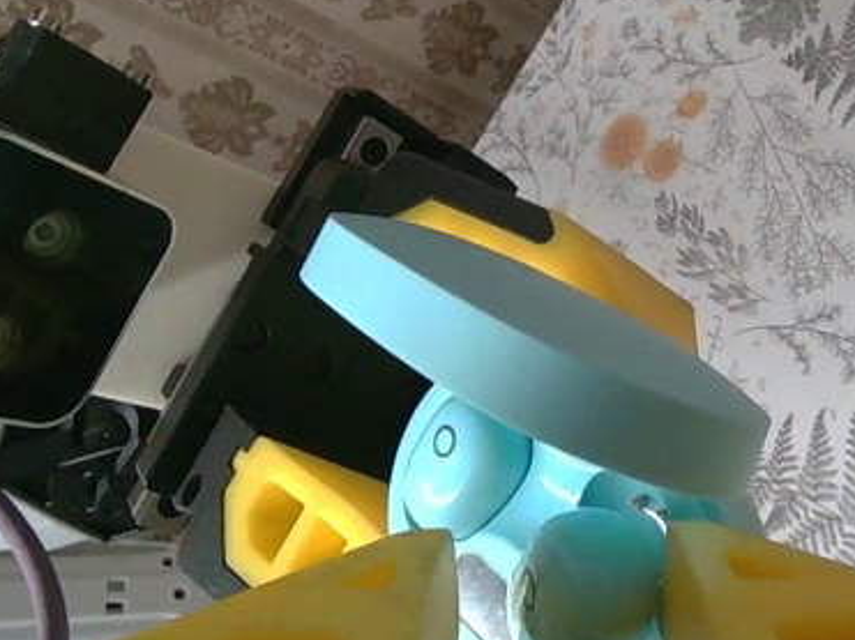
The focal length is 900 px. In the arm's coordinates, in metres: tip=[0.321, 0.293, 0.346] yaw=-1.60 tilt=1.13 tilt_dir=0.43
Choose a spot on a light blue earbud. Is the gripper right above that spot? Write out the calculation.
Light blue earbud: at (586, 583)
Going straight down, the gripper lands at: (562, 567)
Error right in the picture ~ 0.004 m
Error up in the picture ~ -0.003 m
Picture right, in the arm's axes = (cos(yaw), sin(yaw)) = (cos(-1.60), sin(-1.60)) = (-0.029, -1.000)
Picture up, in the arm's axes = (-sin(yaw), cos(yaw)) = (1.000, -0.029)
Move = error right * picture right + error up * picture up = 0.004 * (-0.029, -1.000) + (-0.003) * (1.000, -0.029) = (-0.003, -0.004) m
Goal = tip + move = (0.321, 0.293) + (-0.003, -0.004) = (0.318, 0.289) m
Distance to move = sqrt((-0.003)**2 + (-0.004)**2) = 0.005 m
Lined up (within 0.02 m)? 0.005 < 0.02, so yes
